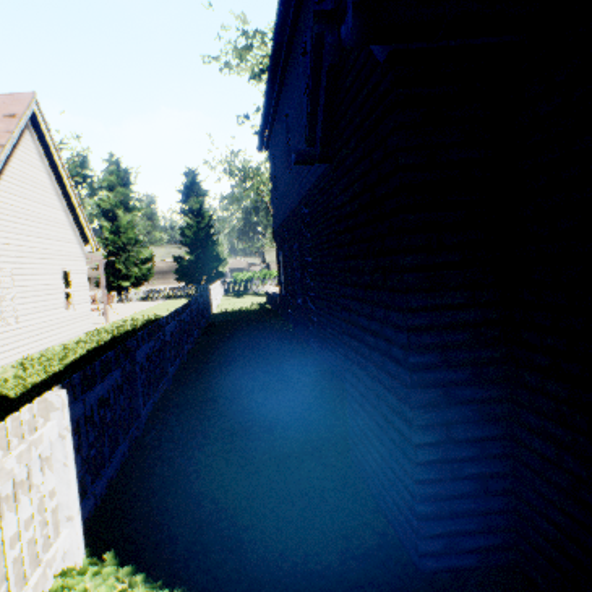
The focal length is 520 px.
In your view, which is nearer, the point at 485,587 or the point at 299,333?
the point at 485,587

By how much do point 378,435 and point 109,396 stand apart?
2.80m

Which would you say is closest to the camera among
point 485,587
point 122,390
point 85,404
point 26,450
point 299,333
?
point 26,450

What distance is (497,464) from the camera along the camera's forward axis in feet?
10.6

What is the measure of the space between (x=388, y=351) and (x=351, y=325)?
1.16 m

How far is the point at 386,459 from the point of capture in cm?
380

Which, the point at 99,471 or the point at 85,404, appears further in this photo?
the point at 99,471

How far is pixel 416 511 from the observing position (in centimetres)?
320

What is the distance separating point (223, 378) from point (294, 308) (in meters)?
6.31

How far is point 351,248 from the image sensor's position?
14.7ft

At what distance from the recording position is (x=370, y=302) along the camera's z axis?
3954 mm

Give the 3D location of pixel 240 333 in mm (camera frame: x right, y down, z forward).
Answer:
(-1698, 1169, 15607)

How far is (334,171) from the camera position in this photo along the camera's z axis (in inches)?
195

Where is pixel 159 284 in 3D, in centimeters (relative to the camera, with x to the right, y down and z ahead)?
(-1849, -138, 6888)

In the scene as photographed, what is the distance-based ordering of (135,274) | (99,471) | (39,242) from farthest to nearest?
(135,274), (39,242), (99,471)

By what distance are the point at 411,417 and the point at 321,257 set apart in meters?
6.82

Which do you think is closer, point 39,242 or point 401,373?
point 401,373

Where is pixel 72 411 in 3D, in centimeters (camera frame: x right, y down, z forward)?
(-174, 90, 385)

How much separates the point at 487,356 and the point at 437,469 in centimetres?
75

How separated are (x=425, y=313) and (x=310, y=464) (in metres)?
2.56

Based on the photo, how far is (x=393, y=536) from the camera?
12.7ft

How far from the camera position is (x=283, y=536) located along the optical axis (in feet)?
12.4

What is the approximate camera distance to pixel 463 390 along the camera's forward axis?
3.19m
